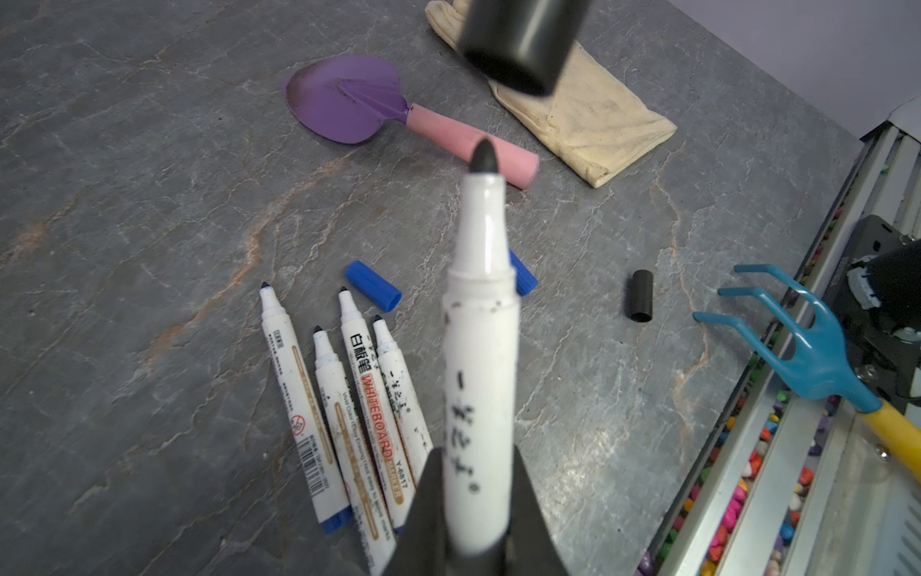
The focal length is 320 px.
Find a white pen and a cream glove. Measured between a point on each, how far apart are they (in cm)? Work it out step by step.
White pen: at (308, 428), depth ≈ 15.6 cm
Cream glove: at (593, 123), depth ≈ 29.6 cm
Gap in the image plane ≈ 27.9 cm
Depth gap = 29.6 - 15.6 = 14.0 cm
Total distance = √(gap in the image plane² + depth gap²) = √(27.9² + 14.0²) = 31.2 cm
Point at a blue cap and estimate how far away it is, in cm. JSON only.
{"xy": [362, 277], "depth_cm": 19.5}
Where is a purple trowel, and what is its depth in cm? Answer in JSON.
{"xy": [343, 94], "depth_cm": 23.5}
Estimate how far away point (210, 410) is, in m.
0.163
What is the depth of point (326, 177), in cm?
23.1
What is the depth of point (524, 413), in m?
0.189
